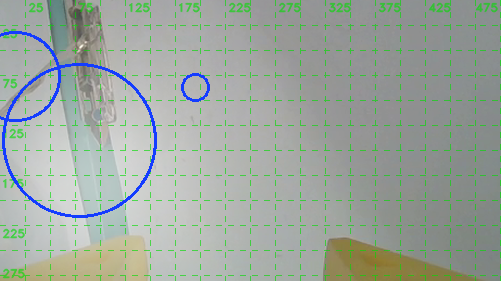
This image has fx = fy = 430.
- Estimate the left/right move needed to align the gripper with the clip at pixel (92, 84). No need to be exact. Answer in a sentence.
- The lateral offset of the clip at pixel (92, 84) from the gripper fingertips is 9 centimeters left.
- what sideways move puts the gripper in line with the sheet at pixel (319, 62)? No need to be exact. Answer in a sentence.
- Centering the tool tip on the sheet at pixel (319, 62) calls for a sideways translation of 3 centimeters right.
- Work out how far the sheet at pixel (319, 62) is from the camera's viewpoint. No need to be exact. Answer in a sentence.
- Relative to the camera, the sheet at pixel (319, 62) sits at a depth of 16 centimeters.
